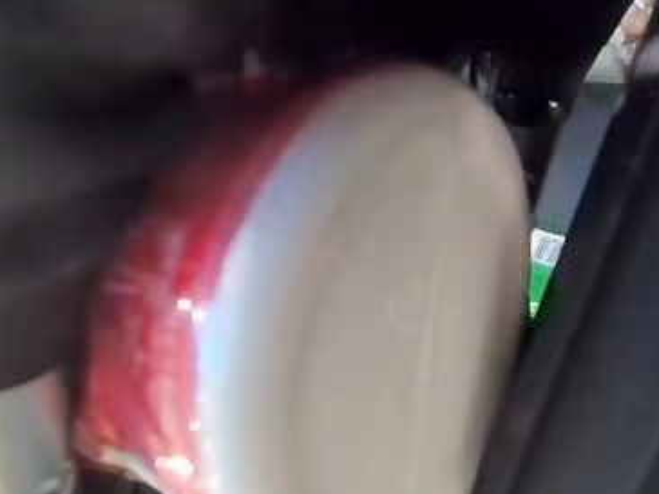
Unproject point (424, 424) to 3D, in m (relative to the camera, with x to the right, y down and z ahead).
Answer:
(0.012, 0.023, 0.069)

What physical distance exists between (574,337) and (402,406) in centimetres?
3.0

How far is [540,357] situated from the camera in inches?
2.90

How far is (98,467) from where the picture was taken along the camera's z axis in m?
0.066

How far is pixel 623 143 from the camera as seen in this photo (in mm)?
78

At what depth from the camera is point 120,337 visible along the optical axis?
0.058m

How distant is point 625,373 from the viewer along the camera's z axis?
7.3cm

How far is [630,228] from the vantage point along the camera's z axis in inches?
3.01

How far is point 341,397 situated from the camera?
59 millimetres

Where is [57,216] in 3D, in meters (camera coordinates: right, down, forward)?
(-0.025, -0.003, 0.052)

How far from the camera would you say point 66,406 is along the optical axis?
2.47 inches

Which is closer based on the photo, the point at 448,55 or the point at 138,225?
the point at 138,225

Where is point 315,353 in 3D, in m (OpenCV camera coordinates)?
(-0.001, 0.011, 0.056)

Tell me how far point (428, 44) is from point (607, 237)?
0.036 m

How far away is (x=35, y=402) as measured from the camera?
5.9 cm

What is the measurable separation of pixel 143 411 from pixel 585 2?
0.078m

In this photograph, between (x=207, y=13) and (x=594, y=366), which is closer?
(x=207, y=13)

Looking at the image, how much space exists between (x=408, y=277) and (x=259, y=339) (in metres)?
0.019

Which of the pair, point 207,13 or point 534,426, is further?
point 534,426

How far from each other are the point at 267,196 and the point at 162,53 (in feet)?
0.051
